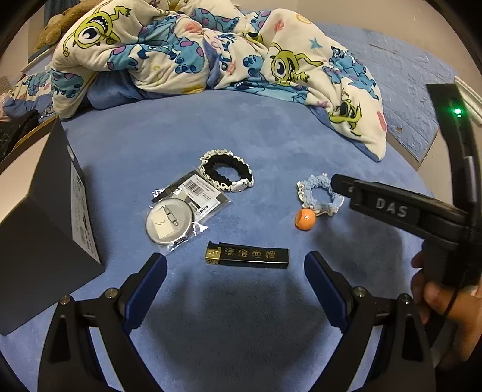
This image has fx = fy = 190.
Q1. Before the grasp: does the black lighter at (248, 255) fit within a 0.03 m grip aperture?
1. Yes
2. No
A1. 1

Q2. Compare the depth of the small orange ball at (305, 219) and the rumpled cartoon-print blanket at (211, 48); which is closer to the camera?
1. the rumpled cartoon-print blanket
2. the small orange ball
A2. 2

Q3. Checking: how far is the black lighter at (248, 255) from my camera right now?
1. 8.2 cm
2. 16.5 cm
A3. 2

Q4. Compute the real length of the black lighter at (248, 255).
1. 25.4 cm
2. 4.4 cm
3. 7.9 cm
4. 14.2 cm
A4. 3

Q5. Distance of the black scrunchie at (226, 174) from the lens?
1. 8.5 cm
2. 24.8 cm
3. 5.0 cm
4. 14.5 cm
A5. 2

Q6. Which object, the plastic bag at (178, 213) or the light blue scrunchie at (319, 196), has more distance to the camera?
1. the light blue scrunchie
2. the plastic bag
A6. 1

